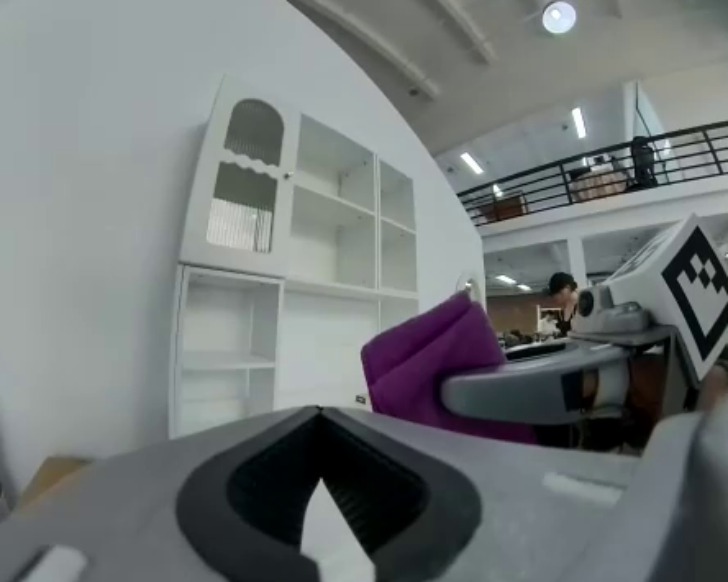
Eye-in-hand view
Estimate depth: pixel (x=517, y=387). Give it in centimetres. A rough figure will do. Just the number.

11

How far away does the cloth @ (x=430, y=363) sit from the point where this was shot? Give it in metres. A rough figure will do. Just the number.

0.14

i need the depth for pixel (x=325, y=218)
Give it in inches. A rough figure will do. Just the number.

41

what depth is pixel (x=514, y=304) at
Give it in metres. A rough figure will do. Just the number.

6.77

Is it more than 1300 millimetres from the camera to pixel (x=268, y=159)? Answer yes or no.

no

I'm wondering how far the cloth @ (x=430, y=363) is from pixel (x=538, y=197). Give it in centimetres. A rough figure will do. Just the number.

503

